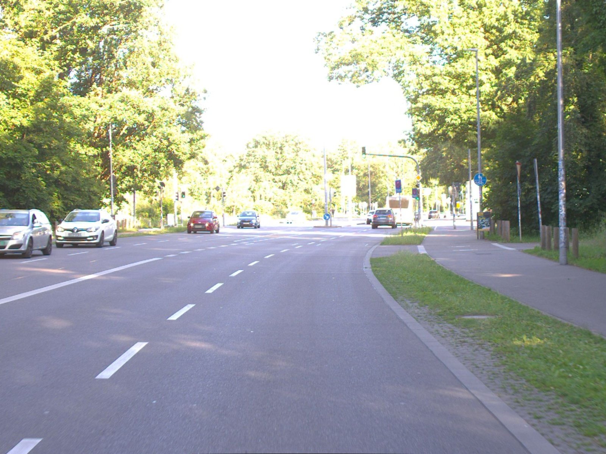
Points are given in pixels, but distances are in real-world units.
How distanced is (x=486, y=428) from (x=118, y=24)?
70.4 metres

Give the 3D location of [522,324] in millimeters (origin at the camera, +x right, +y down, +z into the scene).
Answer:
(2737, 1204, 16242)

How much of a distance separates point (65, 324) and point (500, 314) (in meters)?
5.99

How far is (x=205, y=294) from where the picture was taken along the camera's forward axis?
74.8 ft

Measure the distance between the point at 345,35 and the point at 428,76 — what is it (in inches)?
207

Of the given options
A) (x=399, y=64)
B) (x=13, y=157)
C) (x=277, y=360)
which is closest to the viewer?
(x=277, y=360)

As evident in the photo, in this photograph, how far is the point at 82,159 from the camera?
76635 mm

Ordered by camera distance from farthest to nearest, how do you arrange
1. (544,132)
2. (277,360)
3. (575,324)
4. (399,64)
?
(399,64) > (544,132) > (575,324) > (277,360)

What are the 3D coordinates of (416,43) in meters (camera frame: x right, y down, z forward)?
(6.29, -10.16, 72.36)

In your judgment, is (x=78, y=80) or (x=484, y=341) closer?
(x=484, y=341)

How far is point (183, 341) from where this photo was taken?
1464cm

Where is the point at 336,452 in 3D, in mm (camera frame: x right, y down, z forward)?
(207, 1405, 8138)

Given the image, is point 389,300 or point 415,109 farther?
point 415,109

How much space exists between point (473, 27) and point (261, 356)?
199ft

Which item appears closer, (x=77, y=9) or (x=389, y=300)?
(x=389, y=300)

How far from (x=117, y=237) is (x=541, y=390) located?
134 feet

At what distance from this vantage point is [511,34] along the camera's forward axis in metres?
73.3

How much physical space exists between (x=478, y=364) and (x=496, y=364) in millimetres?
182

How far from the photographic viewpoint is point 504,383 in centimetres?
1133

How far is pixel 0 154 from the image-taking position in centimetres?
6755

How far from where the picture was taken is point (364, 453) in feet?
26.8

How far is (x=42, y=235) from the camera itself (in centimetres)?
3903

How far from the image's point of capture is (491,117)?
7202 cm
